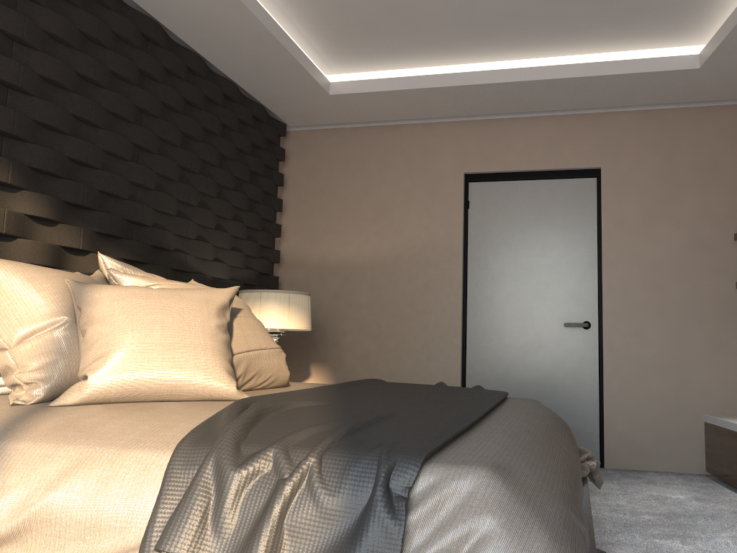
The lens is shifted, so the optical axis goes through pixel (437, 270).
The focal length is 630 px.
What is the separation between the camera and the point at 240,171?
425 cm

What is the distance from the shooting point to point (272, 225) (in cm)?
475

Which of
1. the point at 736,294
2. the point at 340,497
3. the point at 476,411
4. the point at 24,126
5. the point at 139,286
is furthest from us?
the point at 736,294

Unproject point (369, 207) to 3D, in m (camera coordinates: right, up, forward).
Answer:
(-0.53, 0.49, 4.89)

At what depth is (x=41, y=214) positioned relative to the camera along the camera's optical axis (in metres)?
2.64

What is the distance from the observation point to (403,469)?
1.23 meters

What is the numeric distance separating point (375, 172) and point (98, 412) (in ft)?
11.4

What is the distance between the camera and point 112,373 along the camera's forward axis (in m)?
1.74

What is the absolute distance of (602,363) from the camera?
441 centimetres

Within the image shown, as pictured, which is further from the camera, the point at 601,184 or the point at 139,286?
the point at 601,184

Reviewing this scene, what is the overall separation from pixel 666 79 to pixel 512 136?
3.79 ft

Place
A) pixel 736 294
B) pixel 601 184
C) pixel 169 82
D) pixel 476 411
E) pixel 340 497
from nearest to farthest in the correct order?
1. pixel 340 497
2. pixel 476 411
3. pixel 169 82
4. pixel 736 294
5. pixel 601 184

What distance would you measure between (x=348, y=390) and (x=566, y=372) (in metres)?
2.60

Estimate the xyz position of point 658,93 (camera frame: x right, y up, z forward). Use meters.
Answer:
(1.48, 1.18, 4.23)

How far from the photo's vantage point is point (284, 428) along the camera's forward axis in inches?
56.2

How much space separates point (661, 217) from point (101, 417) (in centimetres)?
377

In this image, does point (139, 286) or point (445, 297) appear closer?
point (139, 286)

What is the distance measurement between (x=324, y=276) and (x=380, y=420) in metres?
3.49

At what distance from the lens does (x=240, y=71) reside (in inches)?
158

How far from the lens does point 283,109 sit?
4.65 m

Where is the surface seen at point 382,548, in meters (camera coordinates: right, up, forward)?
(-0.10, -0.51, 1.15)

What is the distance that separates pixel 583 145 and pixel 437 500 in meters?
3.79

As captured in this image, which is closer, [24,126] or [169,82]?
[24,126]
